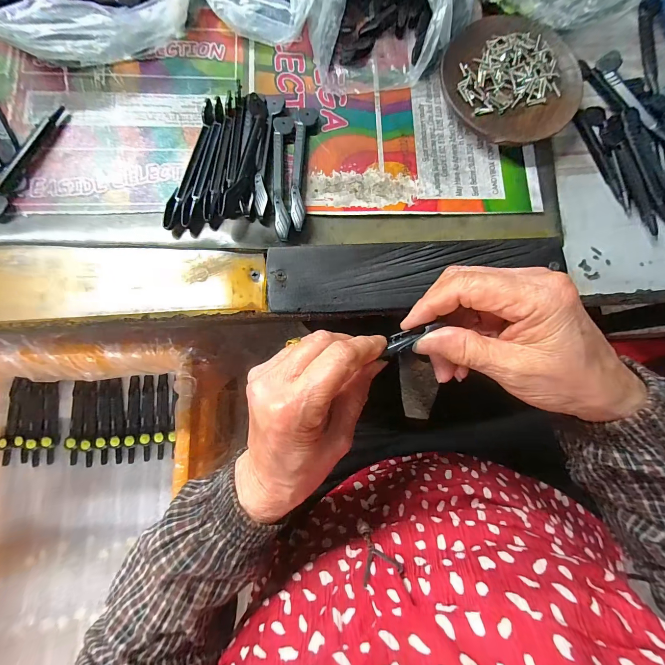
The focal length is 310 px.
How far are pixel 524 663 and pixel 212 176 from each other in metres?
0.339

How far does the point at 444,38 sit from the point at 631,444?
0.326m

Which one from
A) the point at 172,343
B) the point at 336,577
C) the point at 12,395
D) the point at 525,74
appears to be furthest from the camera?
the point at 12,395

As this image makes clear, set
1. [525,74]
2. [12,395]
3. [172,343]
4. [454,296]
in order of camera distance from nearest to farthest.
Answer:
[454,296]
[525,74]
[172,343]
[12,395]

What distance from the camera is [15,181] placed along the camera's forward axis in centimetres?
23.3

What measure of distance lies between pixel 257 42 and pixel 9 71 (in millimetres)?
199

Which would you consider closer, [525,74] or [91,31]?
[91,31]

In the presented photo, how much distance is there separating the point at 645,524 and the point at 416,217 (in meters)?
0.270

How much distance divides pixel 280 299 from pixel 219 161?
0.388 feet

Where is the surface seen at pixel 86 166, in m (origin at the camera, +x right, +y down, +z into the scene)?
(-0.190, -0.128, 0.241)

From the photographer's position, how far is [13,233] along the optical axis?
226 mm

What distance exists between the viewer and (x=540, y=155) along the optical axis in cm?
26.6

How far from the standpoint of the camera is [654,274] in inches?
10.24

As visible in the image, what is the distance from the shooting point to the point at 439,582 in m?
0.192

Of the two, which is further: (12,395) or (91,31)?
(12,395)

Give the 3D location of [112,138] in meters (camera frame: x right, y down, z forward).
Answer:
(-0.173, -0.153, 0.245)

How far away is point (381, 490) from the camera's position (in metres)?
0.281

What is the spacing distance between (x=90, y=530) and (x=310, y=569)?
1.422 feet

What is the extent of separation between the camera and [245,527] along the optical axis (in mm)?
184

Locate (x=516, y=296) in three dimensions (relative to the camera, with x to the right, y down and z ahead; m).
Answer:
(0.092, -0.018, 0.156)

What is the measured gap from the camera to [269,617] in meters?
0.207

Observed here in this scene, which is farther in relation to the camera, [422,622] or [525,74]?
[525,74]

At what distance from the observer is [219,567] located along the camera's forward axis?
186mm
